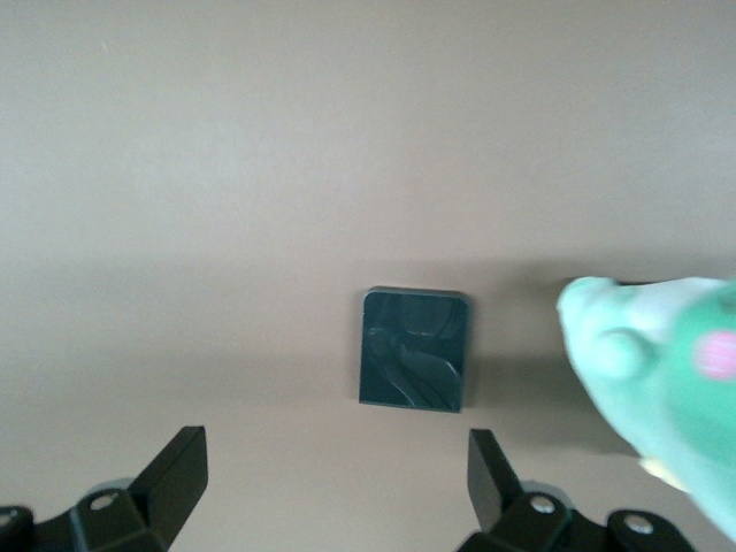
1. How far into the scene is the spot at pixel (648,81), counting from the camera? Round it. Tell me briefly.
In camera coordinates, the spot at pixel (648,81) has a depth of 11 inches.
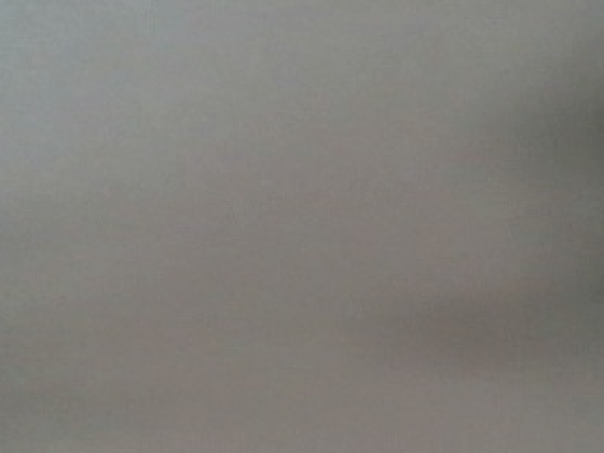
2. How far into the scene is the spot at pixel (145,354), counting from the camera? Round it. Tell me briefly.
In camera coordinates, the spot at pixel (145,354) has a depth of 18 inches.
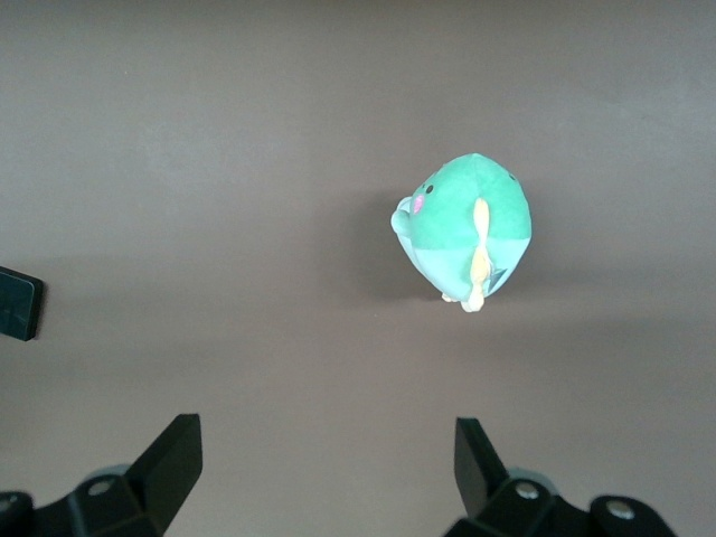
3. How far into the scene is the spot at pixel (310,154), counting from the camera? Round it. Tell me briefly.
In camera coordinates, the spot at pixel (310,154) has a depth of 20 inches.
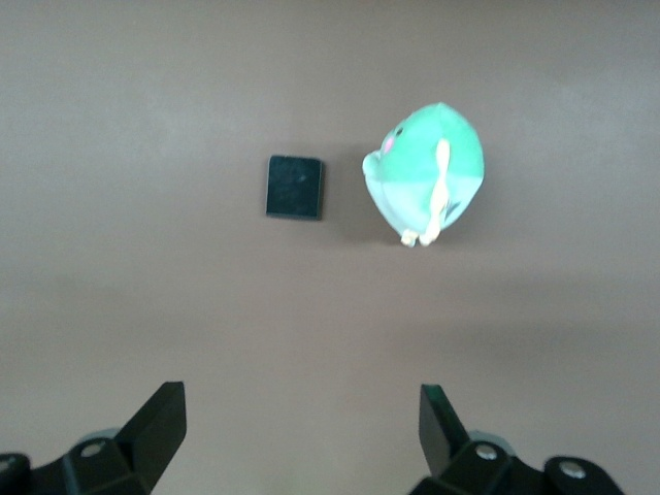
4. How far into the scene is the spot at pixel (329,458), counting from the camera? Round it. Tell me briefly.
In camera coordinates, the spot at pixel (329,458) has a depth of 24 inches.
